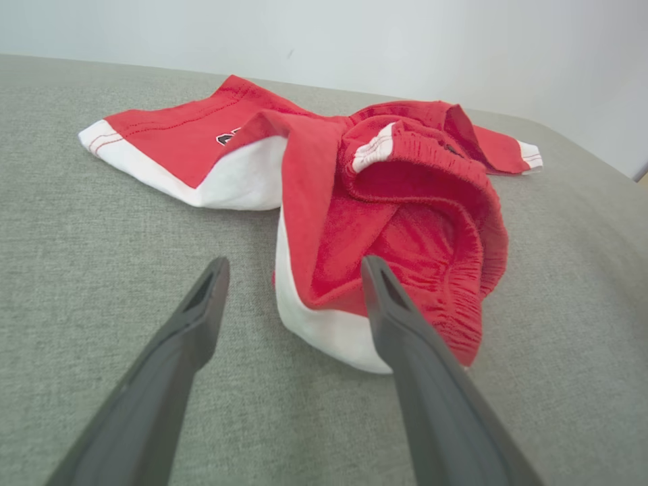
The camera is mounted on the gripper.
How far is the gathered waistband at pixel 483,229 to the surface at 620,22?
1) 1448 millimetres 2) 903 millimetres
2
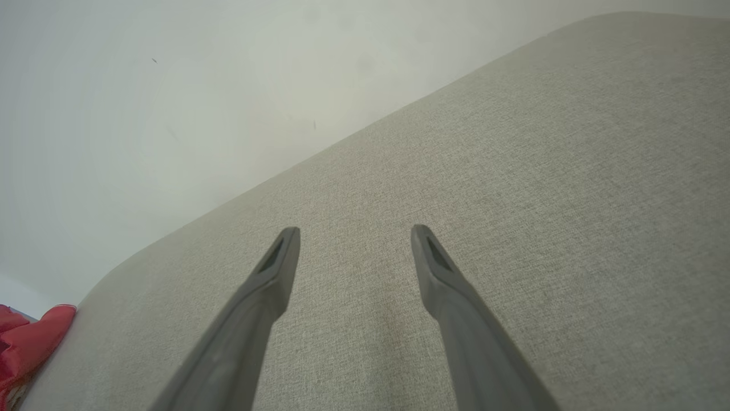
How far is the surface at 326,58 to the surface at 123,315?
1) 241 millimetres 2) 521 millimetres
2
